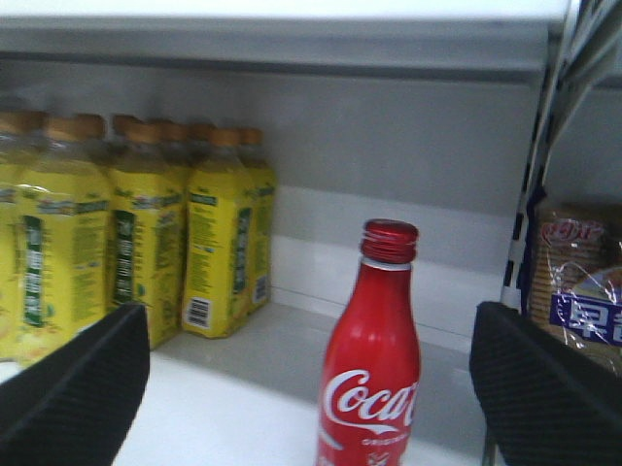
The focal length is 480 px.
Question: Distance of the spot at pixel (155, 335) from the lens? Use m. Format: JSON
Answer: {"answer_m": 0.465}

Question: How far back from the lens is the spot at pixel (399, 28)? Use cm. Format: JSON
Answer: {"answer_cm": 21.7}

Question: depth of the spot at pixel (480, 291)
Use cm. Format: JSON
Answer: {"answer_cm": 50.6}

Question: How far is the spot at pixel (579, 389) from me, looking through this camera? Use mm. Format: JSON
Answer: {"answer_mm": 78}

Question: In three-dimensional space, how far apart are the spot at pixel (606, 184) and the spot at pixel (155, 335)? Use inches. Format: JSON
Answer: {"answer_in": 17.5}

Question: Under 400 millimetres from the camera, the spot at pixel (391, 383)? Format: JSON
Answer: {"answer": true}

